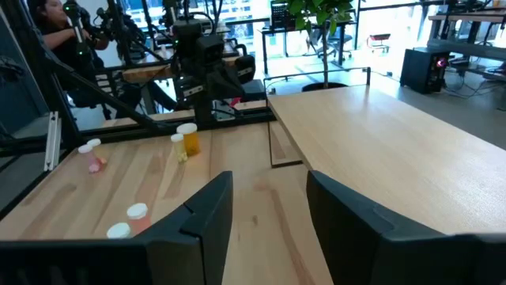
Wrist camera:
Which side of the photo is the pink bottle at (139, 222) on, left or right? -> left
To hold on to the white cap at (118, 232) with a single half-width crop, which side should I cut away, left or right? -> right
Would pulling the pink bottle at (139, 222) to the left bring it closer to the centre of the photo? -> no
